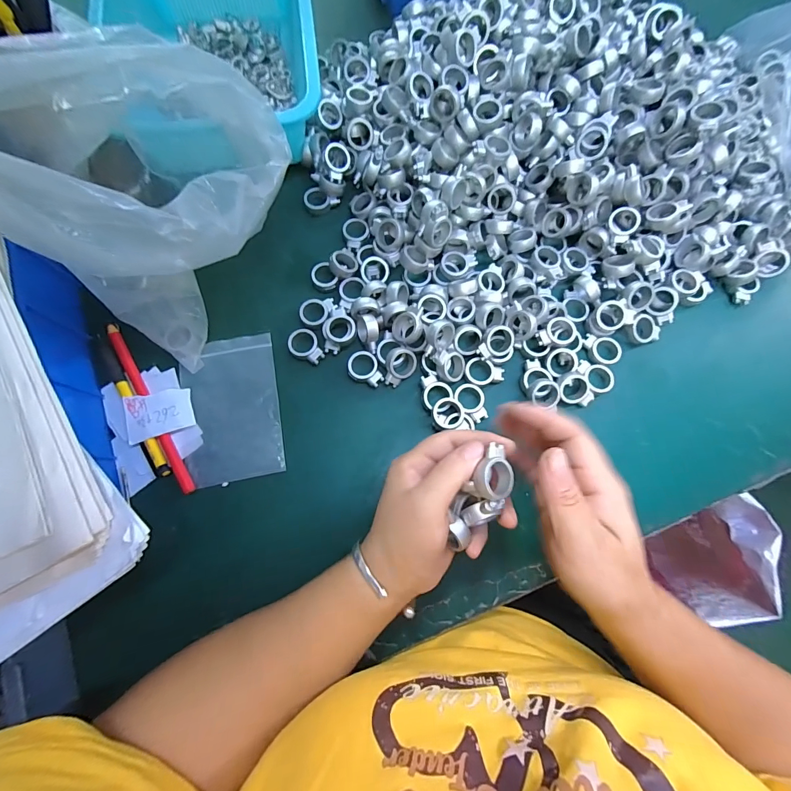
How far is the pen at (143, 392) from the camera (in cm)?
30.8
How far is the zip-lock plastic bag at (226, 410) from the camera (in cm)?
31.7
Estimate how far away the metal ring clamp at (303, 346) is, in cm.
32.7
